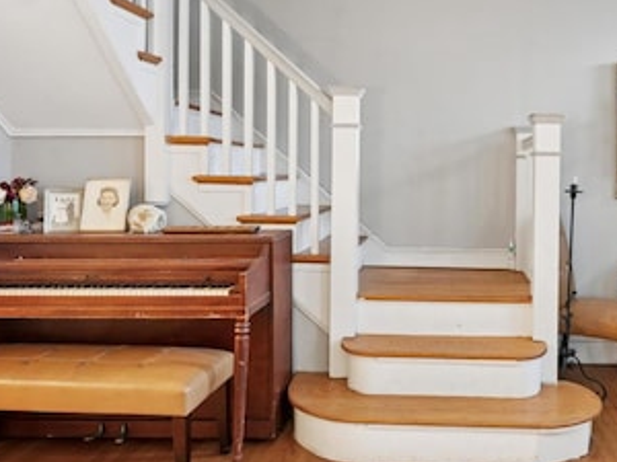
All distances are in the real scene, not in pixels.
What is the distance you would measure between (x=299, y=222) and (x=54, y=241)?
1.09 metres

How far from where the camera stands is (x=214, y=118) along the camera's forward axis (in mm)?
4010

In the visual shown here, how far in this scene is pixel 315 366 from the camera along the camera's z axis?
11.1ft

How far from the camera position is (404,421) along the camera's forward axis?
2.77m

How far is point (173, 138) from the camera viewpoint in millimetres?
3391

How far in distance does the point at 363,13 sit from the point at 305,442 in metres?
2.62

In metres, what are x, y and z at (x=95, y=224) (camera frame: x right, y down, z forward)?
(-0.98, -0.04, 3.34)

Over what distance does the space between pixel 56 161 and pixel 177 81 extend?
30.1 inches

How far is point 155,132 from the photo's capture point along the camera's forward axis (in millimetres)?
3397

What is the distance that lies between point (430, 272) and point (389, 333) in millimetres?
758

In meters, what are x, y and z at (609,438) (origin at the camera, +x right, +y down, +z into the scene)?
(1.42, 0.98, 2.95)

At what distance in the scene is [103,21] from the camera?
2891 millimetres

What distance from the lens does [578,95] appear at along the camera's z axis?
3.90 metres

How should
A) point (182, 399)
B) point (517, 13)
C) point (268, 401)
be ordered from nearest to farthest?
point (182, 399) → point (268, 401) → point (517, 13)

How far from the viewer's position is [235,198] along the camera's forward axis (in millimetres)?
3365

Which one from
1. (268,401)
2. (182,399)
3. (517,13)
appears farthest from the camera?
(517,13)

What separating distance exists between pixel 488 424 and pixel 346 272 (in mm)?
969

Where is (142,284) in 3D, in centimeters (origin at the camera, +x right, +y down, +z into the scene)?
(-67, 21, 296)

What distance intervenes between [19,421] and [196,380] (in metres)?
1.17

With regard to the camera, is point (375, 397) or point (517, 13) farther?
point (517, 13)

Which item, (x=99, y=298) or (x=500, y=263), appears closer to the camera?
(x=99, y=298)

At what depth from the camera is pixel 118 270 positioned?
3003mm
